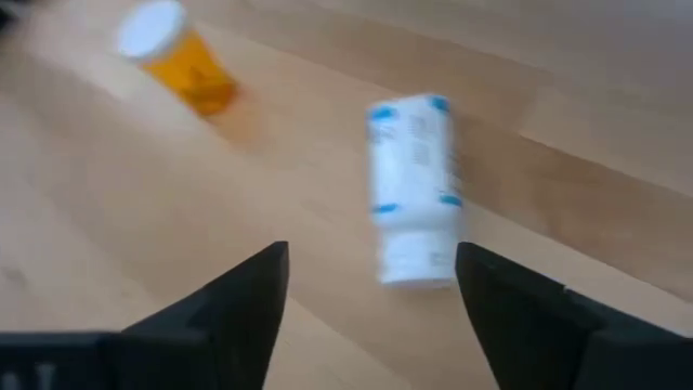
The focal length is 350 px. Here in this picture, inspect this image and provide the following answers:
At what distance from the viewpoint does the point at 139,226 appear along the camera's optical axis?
0.775ft

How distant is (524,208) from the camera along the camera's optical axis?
18.0cm

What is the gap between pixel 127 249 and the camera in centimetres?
23.2

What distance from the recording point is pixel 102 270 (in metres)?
0.231

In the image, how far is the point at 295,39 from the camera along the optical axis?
0.264 metres

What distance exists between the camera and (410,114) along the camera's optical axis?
0.177 metres

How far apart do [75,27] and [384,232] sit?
0.388m

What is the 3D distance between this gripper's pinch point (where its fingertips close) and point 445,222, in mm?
64

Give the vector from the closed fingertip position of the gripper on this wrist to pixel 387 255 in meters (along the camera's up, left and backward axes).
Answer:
(-0.009, -0.009, -0.054)

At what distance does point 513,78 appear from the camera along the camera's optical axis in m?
0.208

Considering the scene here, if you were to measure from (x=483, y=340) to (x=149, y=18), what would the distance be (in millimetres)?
235

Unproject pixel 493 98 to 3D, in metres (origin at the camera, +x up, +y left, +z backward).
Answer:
(0.057, -0.088, -0.207)

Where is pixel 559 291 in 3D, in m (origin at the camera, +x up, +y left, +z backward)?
(-0.020, -0.045, -0.073)

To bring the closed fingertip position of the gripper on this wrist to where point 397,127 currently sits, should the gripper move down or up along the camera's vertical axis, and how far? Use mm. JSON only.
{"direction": "up", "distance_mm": 52}

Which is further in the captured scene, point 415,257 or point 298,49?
point 298,49

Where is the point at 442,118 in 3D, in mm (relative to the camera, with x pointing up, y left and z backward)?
(39, -50, -179)

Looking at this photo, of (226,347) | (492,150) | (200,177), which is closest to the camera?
(226,347)

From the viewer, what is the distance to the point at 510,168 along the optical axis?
0.621 ft

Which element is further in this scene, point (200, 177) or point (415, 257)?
point (200, 177)

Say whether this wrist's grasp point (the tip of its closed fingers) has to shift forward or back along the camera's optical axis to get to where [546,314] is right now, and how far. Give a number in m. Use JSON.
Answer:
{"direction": "back", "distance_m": 0.042}

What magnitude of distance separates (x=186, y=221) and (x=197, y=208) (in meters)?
0.011

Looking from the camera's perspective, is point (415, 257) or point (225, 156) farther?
point (225, 156)

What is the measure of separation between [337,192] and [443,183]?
0.218ft

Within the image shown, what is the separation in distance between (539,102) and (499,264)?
0.150m

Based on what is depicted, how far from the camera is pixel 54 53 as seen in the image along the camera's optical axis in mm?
341

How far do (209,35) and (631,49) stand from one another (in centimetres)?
29.3

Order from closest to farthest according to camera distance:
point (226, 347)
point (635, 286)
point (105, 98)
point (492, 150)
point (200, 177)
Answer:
point (226, 347) < point (635, 286) < point (492, 150) < point (200, 177) < point (105, 98)
